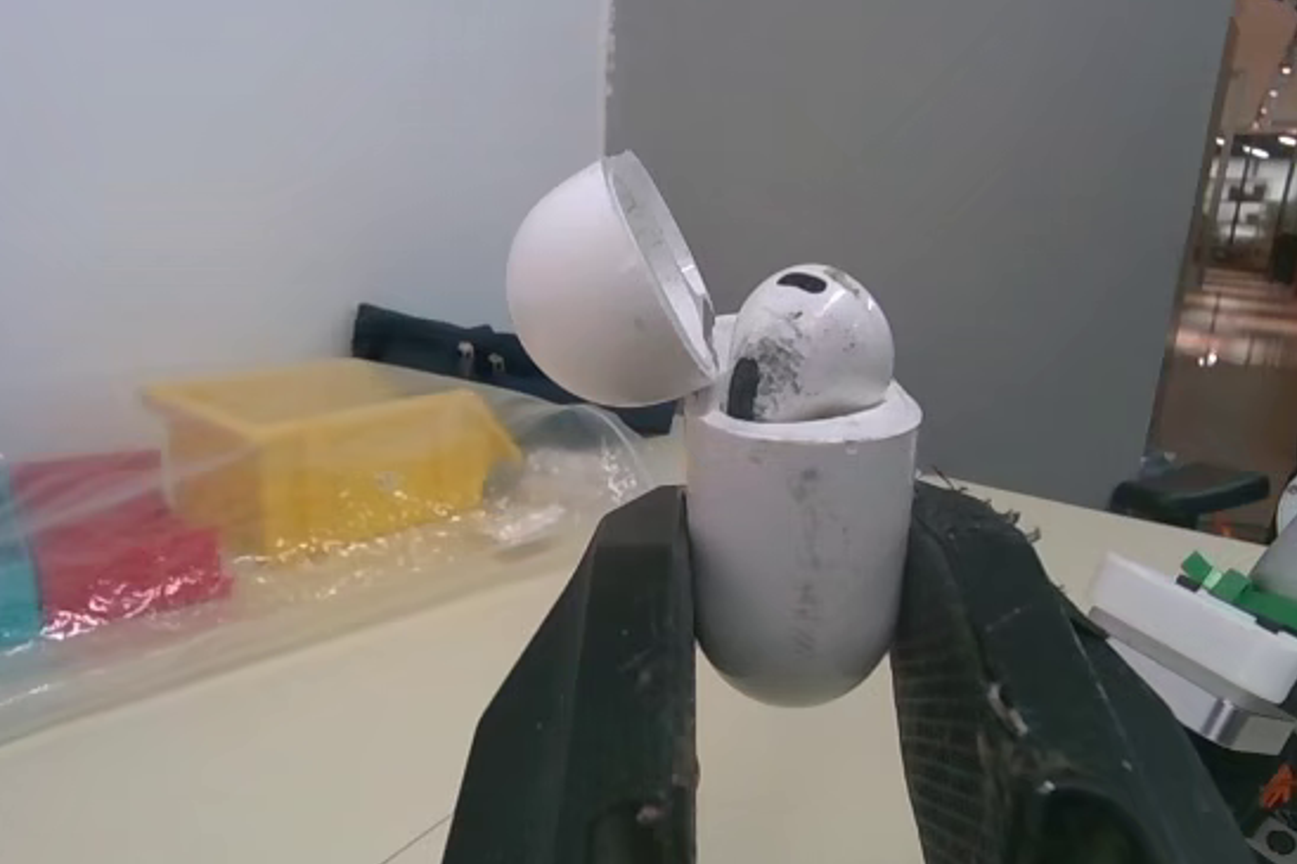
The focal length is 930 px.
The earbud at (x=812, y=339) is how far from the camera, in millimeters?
Its depth is about 77 mm.
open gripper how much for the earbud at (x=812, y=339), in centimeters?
I'd say 1.4 cm.
